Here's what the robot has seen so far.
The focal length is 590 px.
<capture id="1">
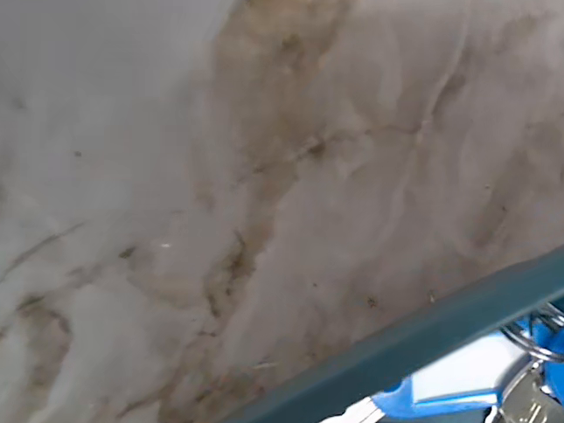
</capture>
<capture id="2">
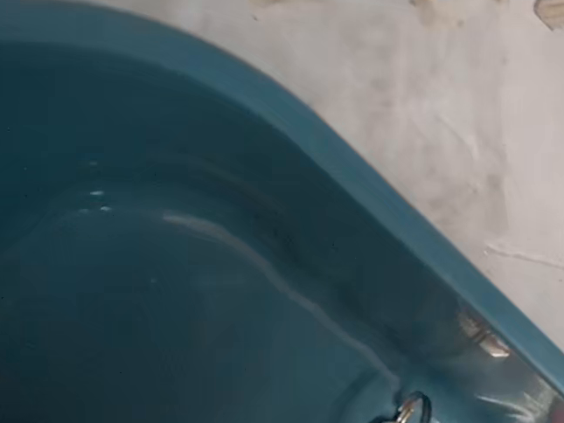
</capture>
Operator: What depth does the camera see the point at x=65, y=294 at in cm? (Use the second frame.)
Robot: About 15.0 centimetres.
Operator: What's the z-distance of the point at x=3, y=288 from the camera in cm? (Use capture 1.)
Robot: About 15.3 centimetres.
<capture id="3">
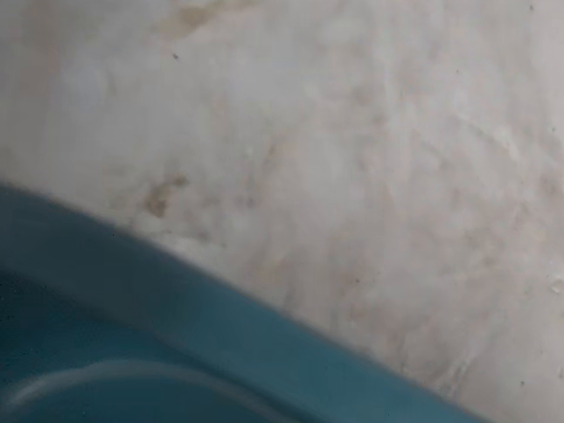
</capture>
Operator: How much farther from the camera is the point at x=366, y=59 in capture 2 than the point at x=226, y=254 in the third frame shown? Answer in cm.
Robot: 5.4 centimetres.
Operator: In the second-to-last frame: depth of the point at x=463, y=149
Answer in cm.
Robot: About 16.4 centimetres.
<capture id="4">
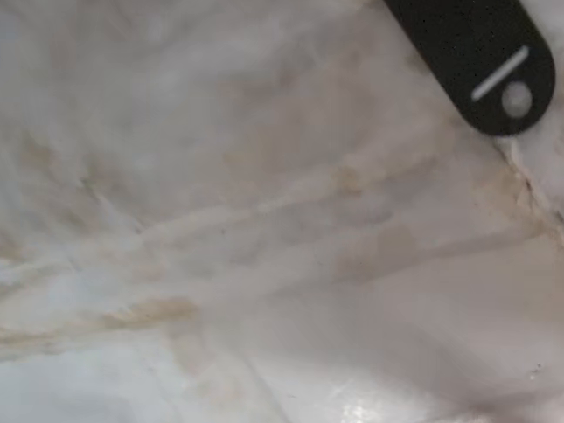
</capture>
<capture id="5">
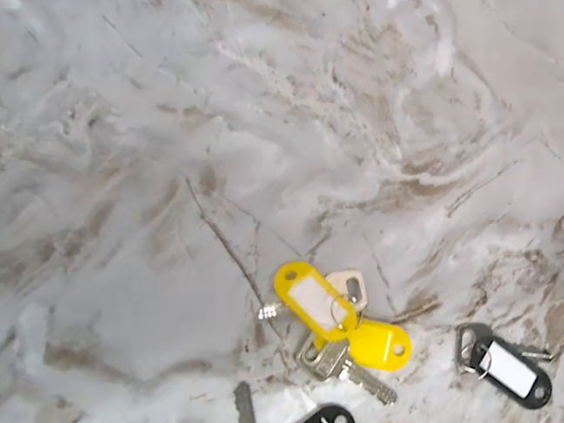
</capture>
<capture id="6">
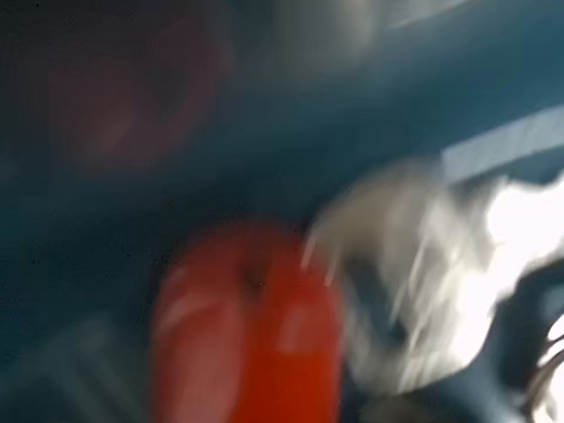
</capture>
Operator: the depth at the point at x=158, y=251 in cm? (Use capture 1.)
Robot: About 14.9 centimetres.
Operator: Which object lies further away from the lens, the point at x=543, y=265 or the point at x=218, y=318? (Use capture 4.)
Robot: The point at x=218, y=318.
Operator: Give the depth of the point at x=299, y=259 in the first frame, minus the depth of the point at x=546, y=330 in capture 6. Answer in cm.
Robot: 7.2 centimetres.
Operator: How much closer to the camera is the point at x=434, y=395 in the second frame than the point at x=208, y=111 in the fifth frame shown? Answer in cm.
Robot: 19.8 centimetres.
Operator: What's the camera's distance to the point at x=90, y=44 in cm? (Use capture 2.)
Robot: About 9.4 centimetres.
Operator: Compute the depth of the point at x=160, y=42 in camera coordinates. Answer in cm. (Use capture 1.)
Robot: About 14.8 centimetres.
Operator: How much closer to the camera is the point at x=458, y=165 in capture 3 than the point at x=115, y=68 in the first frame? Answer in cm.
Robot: 3.9 centimetres.
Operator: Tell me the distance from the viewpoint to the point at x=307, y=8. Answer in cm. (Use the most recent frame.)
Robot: About 7.5 centimetres.
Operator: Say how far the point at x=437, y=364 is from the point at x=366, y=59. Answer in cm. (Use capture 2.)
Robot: About 7.7 centimetres.
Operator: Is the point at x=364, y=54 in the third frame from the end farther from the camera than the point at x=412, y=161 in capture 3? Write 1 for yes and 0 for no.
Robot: 1
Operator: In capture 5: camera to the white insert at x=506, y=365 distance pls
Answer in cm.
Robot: About 28.0 centimetres.
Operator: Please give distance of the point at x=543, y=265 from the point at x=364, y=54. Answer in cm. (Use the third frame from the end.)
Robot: About 5.7 centimetres.
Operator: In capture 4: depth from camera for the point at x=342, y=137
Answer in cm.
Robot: About 13.9 centimetres.
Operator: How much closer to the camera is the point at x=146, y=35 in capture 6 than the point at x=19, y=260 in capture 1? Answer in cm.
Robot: 7.6 centimetres.
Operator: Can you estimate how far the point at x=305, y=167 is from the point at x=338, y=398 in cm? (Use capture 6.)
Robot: About 2.8 centimetres.
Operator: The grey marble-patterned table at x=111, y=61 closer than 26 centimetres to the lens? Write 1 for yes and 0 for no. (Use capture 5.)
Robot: 0
